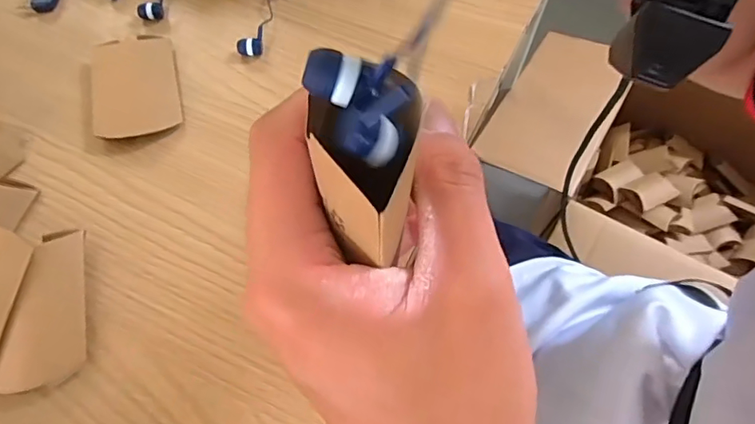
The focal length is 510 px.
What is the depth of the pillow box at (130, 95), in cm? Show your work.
Edges: (135, 36), (135, 139)
Physical size ≈ 7.2 cm
Size in pixels = 139 − 36 = 103 px
Depth = focal length × physical size ÷ size in pixels = 510 × 7.2 ÷ 103 = 35.7 cm
